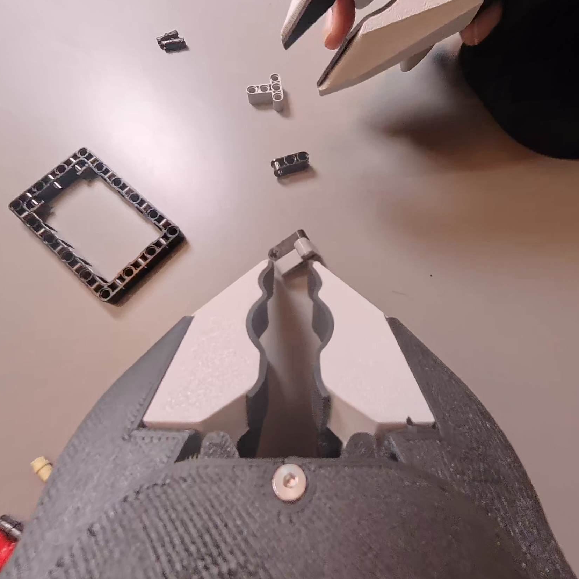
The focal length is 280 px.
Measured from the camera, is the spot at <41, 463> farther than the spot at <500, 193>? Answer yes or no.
no
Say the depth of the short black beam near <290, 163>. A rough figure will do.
around 0.17 m
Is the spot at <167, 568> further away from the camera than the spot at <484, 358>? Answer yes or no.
no
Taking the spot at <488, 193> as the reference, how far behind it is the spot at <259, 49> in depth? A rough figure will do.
around 0.03 m
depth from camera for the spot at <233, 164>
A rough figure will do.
around 0.18 m
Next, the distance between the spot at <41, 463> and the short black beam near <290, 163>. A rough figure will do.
around 0.20 m
